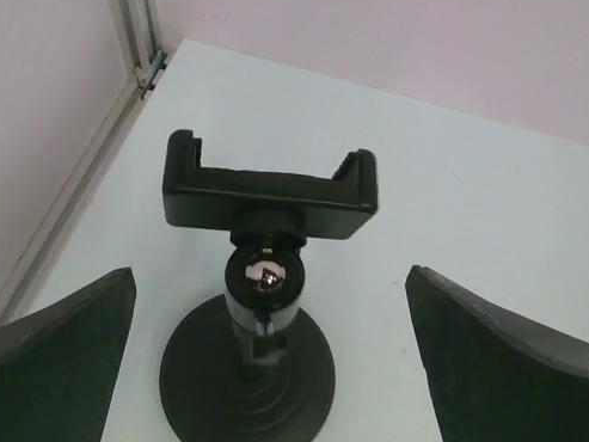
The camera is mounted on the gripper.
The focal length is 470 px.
Looking through the camera, the spot at (26, 280) is about 333 millimetres away.
Depth-wise, of the spot at (96, 227) and the spot at (565, 372), the nearer is the spot at (565, 372).
The distance from the camera to the spot at (563, 295) is 358 millimetres.
The z-distance from the camera to the spot at (139, 295) is 320 millimetres.
